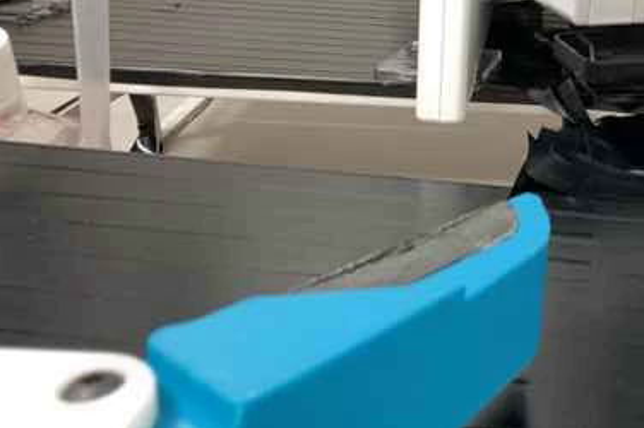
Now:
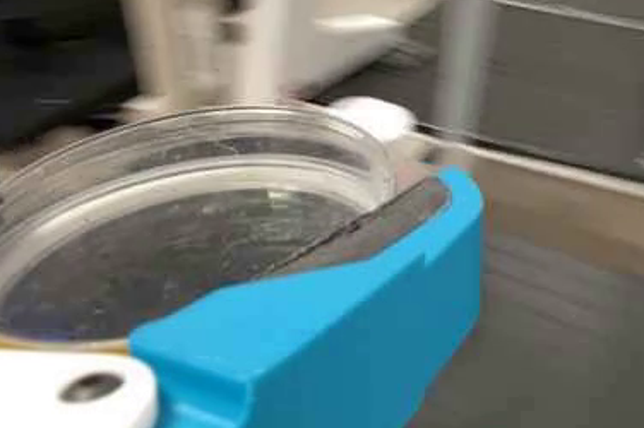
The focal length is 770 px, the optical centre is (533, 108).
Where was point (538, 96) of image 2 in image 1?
[232, 28]
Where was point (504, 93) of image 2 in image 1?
[184, 28]
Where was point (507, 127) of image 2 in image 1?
[186, 57]
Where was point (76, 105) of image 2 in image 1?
out of view
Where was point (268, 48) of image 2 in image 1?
out of view
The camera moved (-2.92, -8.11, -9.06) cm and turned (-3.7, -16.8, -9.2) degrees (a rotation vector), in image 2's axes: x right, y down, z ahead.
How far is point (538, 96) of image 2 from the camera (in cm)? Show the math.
Same point in image 1: (232, 28)
Lens distortion: small
Corrected for the turn = (232, 28) rotated by (3.7, 16.8, 9.2) degrees = (488, -43)
Parallax in y = -43 - 96 = -139 px
Pixels from centre = -43 - 108 = -151 px
Depth = (focal length * move down - pixels from centre * move ahead) / parallax = (770 * (-8.11) - (-151) * (-9.06)) / (-139) = (-6244.7 - 1368.06) / (-139) = -7612.76 / (-139) = 54.8 cm
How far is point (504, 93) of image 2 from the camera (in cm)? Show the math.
Same point in image 1: (184, 28)
Lens distortion: small
Corrected for the turn = (184, 28) rotated by (3.7, 16.8, 9.2) degrees = (447, -48)
Parallax in y = -48 - 93 = -141 px
Pixels from centre = -48 - 108 = -156 px
Depth = (focal length * move down - pixels from centre * move ahead) / parallax = (770 * (-8.11) - (-156) * (-9.06)) / (-141) = (-6244.7 - 1413.36) / (-141) = -7658.06 / (-141) = 54.3 cm
